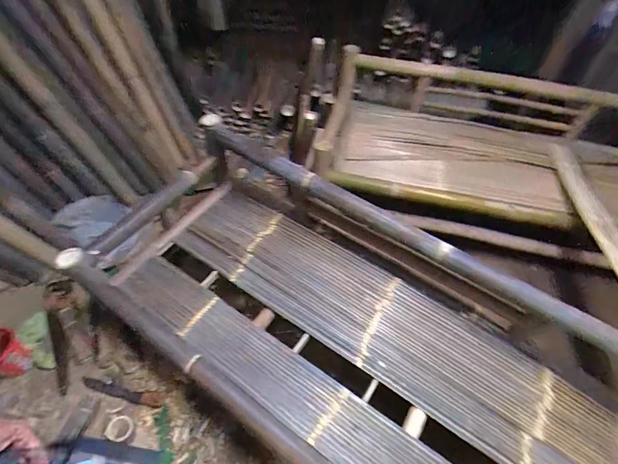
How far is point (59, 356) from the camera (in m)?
1.329
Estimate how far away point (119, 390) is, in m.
1.250
